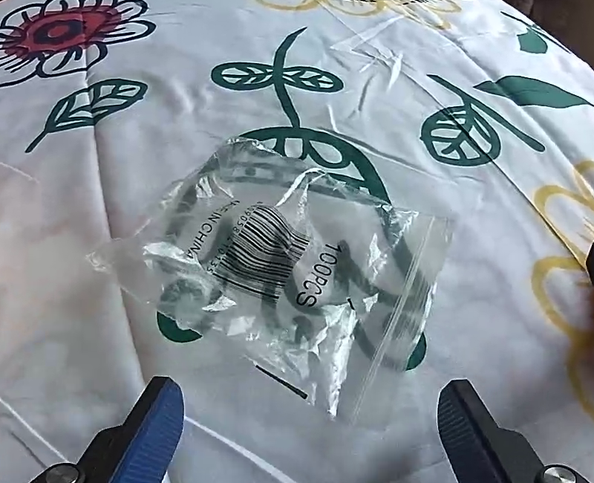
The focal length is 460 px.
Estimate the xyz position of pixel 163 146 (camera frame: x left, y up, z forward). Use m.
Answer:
(0.059, 0.042, 0.193)

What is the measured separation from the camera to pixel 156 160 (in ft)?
0.614

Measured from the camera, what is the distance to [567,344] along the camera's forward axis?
0.491 ft

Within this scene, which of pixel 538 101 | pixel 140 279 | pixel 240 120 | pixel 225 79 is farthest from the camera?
pixel 538 101

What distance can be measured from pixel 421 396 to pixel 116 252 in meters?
0.117

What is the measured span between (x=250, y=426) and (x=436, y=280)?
8.6cm

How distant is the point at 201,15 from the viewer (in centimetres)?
29.0

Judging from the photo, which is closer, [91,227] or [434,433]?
[434,433]

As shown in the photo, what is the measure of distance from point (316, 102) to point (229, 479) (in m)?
0.178

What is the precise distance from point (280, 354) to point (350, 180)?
0.087 meters

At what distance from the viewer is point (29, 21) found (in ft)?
0.944

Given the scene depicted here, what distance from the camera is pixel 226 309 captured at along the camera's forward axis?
14.8 centimetres

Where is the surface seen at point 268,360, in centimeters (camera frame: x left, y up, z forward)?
(0.9, -3.7, 13.8)

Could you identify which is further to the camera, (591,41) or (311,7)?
(591,41)

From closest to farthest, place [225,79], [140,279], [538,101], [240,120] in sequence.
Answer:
1. [140,279]
2. [240,120]
3. [225,79]
4. [538,101]

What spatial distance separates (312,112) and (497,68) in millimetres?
159

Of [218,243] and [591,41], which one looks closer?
[218,243]

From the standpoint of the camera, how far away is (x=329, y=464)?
4.65 inches

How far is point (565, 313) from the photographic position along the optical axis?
0.158m

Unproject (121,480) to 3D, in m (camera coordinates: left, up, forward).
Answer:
(0.033, -0.043, 0.071)

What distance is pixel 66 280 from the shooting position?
0.148 metres

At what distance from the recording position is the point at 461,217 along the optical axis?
0.609ft

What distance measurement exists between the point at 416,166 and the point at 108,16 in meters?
0.248
